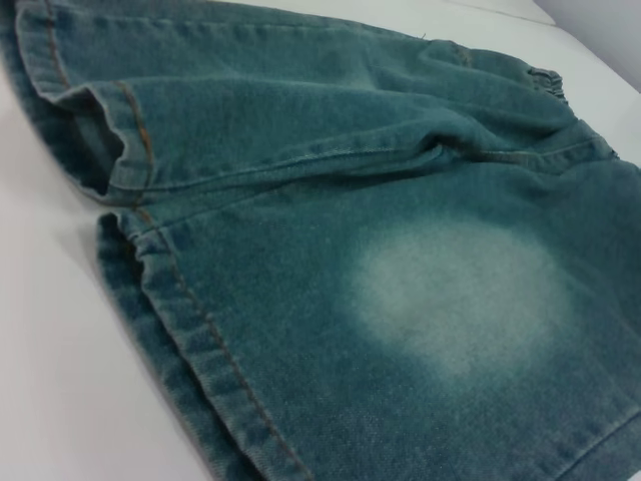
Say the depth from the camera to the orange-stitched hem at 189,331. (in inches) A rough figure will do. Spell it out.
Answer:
nine inches
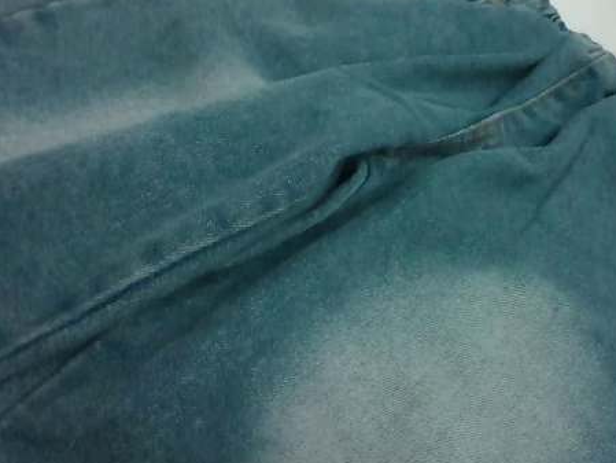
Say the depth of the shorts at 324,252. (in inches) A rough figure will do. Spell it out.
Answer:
eleven inches
